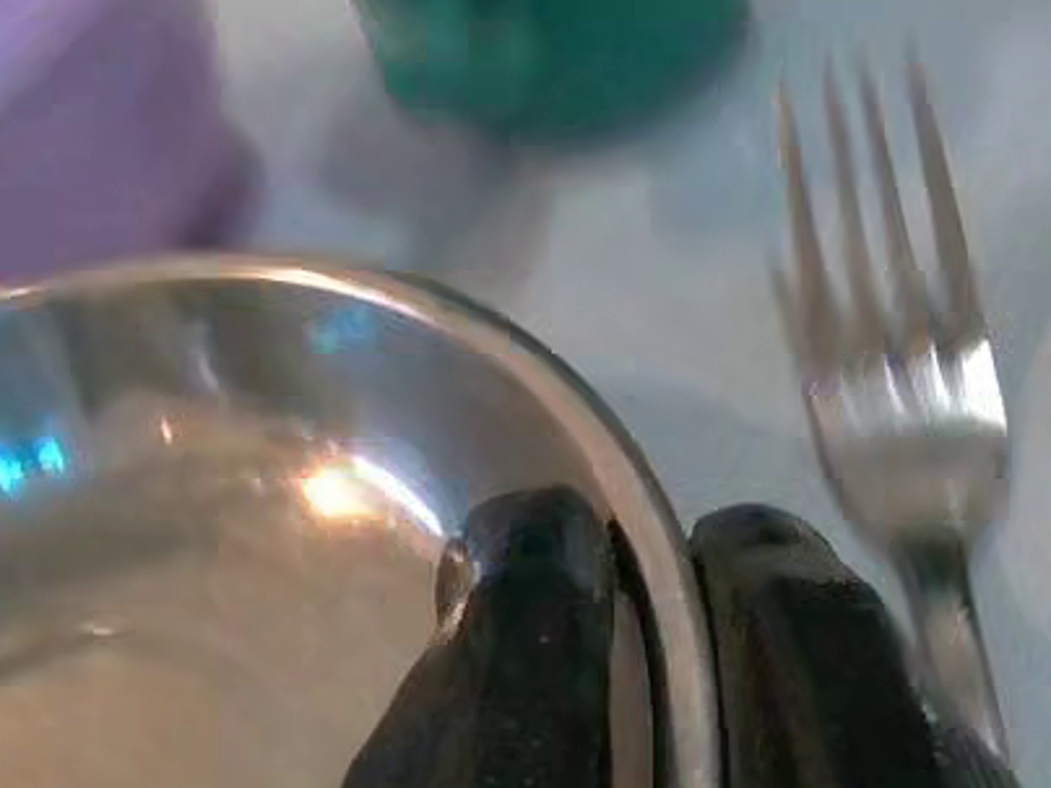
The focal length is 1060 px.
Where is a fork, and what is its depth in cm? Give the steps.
Location: (901, 386)
Edges: (814, 435), (999, 392)
Apparent span = sqrt((999 - 814)^2 + (435 - 392)^2) = 190 px
Actual span: about 2.3 cm
Distance = focal length * actual span / apparent span = 1060 * 2.3 / 190 = 12.8 cm
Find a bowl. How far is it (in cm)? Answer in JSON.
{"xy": [102, 563], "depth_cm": 15.8}
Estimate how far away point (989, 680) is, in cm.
11.0
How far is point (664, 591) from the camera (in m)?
0.09
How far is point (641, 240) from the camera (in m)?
0.17
